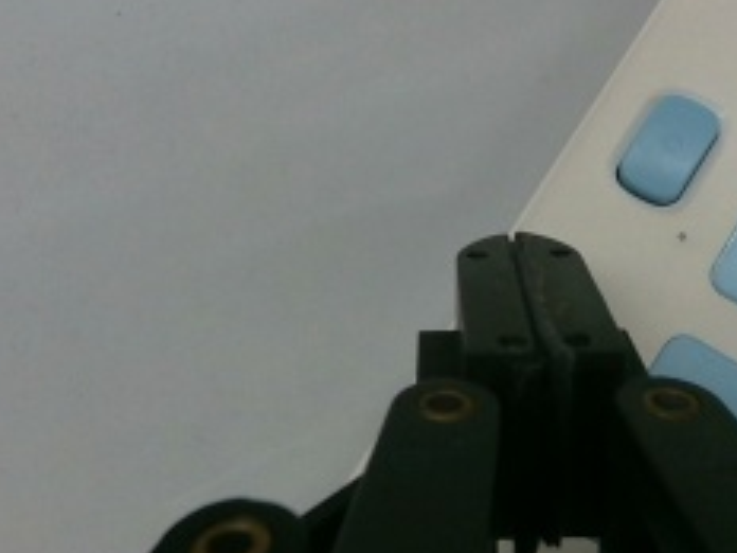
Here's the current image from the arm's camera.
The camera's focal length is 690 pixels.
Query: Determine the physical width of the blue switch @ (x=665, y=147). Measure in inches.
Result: Something like 0.5 in.
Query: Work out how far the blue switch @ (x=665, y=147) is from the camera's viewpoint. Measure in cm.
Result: The depth is 11.2 cm.
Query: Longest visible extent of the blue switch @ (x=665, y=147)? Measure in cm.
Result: It measures roughly 1.8 cm.
